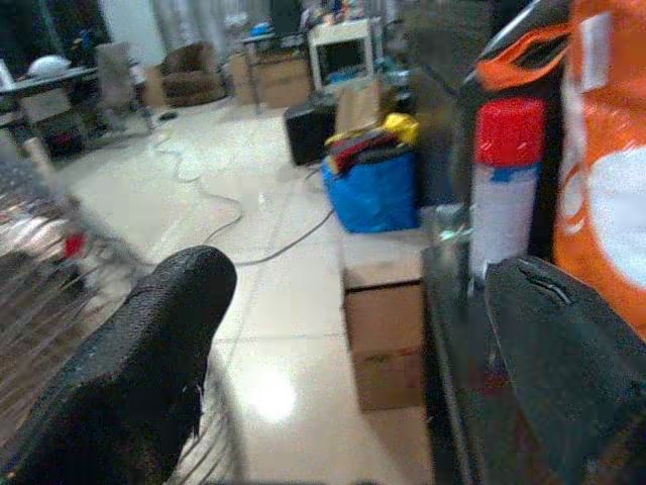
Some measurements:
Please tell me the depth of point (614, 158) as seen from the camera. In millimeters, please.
From where the picture was taken, point (614, 158) is about 281 mm away.

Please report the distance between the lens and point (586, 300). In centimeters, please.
Relative to the camera, point (586, 300) sits at a depth of 7.2 cm.

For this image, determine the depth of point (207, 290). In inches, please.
Relative to the camera, point (207, 290) sits at a depth of 3.4 in.

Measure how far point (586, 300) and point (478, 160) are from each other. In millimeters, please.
From point (586, 300) to point (478, 160) it is 347 mm.

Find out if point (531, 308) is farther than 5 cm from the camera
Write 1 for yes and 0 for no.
1

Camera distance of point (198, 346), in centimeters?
Seen from the camera, point (198, 346) lies at a depth of 7.9 cm.

